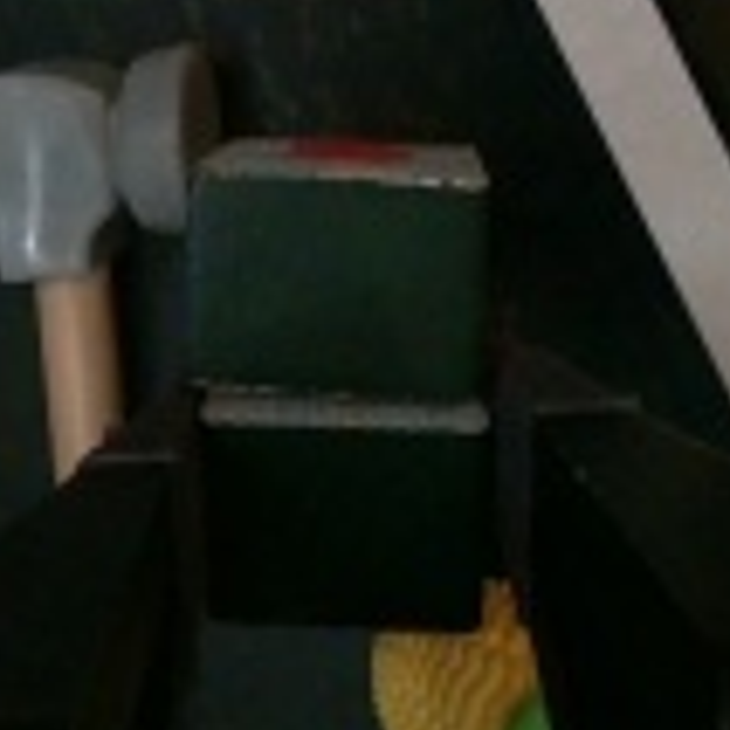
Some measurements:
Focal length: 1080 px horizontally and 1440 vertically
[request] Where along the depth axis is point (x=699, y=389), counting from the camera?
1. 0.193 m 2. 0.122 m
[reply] 1
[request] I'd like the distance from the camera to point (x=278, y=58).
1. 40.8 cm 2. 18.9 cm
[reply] 2
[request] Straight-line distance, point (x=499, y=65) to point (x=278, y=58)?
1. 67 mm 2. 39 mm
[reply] 2
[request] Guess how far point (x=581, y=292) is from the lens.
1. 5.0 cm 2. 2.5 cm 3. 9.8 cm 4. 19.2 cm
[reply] 4
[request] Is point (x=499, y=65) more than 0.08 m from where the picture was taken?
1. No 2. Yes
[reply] 2
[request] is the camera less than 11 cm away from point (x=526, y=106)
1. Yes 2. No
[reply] 2
